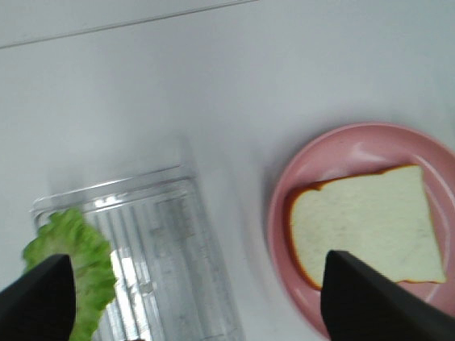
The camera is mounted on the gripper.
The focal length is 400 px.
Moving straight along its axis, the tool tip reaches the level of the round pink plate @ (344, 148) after 25.8 cm.
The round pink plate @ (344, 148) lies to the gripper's right.
